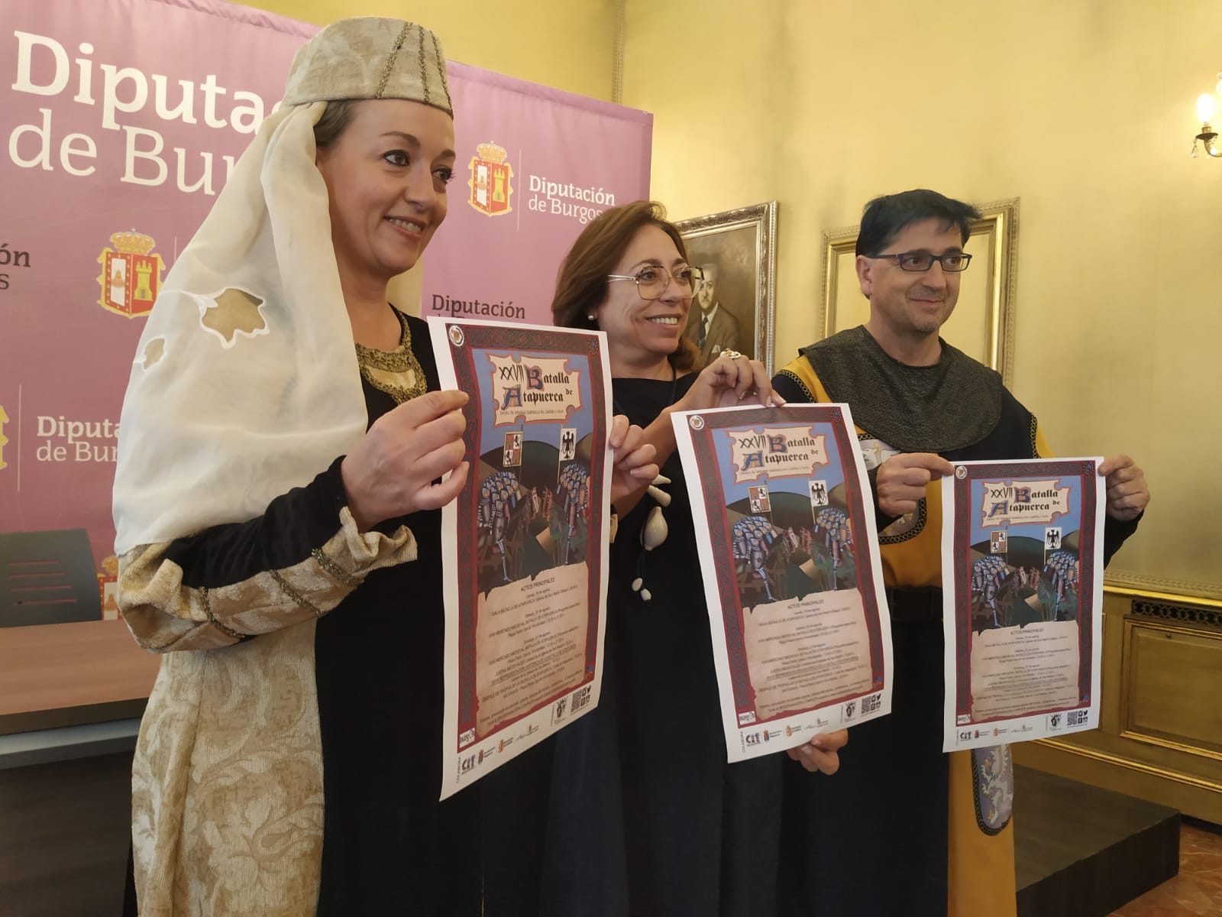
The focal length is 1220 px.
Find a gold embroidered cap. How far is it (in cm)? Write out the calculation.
Position in the image: (370, 64)
Edges: (292, 65), (445, 63)
Size in pixels = sqrt((445 - 292)^2 + (65 - 63)^2) = 153 px
Actual size: about 15.6 cm
Depth = focal length * actual size / size in pixels = 1220 * 15.6 / 153 = 124.4 cm
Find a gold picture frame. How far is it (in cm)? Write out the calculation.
Position in the image: (977, 287)
Edges: (825, 285), (1013, 293)
Size in pixels = sqrt((1013 - 825)^2 + (293 - 285)^2) = 188 px
Actual size: about 60.4 cm
Depth = focal length * actual size / size in pixels = 1220 * 60.4 / 188 = 392.0 cm
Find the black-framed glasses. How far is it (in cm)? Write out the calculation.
Position in the image: (929, 260)
Edges: (869, 256), (971, 262)
Size in pixels = sqrt((971 - 869)^2 + (262 - 256)^2) = 102 px
Actual size: about 14.4 cm
Depth = focal length * actual size / size in pixels = 1220 * 14.4 / 102 = 172.2 cm
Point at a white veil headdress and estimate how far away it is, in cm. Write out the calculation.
Position in the image: (260, 311)
Edges: (172, 538), (374, 17)
Size in pixels = sqrt((374 - 172)^2 + (538 - 17)^2) = 559 px
Actual size: about 53.6 cm
Depth = focal length * actual size / size in pixels = 1220 * 53.6 / 559 = 117.0 cm
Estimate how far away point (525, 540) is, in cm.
116.9
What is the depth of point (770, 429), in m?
1.36
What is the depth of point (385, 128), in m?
1.23
